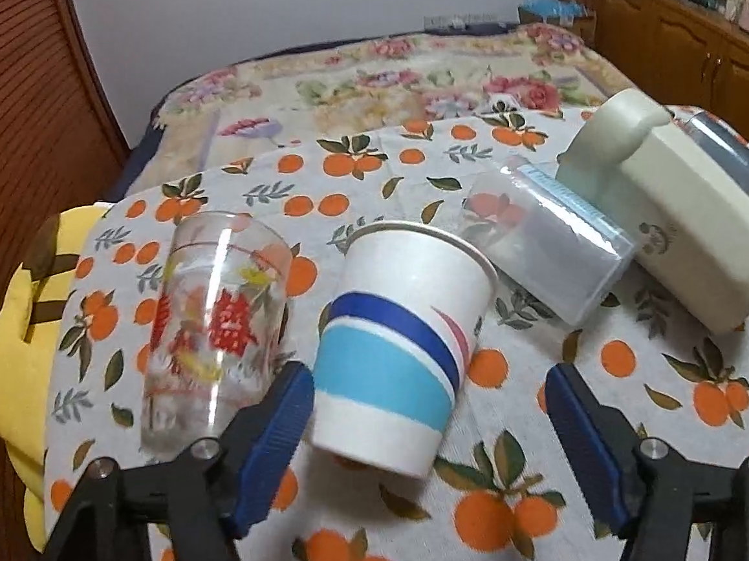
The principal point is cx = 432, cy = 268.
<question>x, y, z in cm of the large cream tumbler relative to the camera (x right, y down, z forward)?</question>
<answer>(12.6, -1.7, 16.6)</answer>
